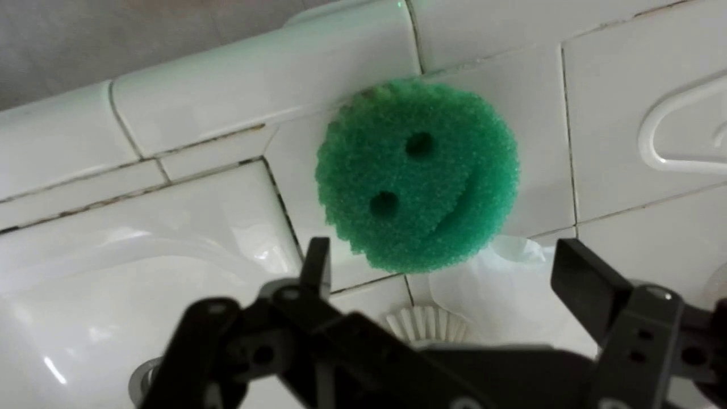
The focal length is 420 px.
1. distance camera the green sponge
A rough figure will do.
about 8 inches
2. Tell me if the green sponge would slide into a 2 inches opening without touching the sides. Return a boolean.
false
